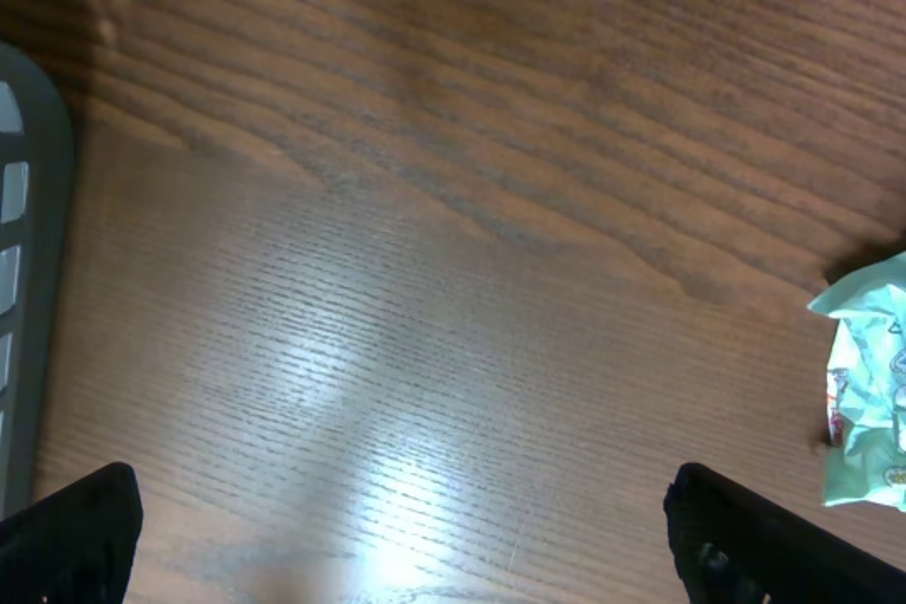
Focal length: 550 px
Q1. teleop check: sideways distance from claw to the teal snack packet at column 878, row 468?
[A] 208 mm to the left [B] 208 mm to the right
A1. [B]

Q2. Estimate the distance from the camera to the teal snack packet.
[A] 233 mm [B] 162 mm
A2. [A]

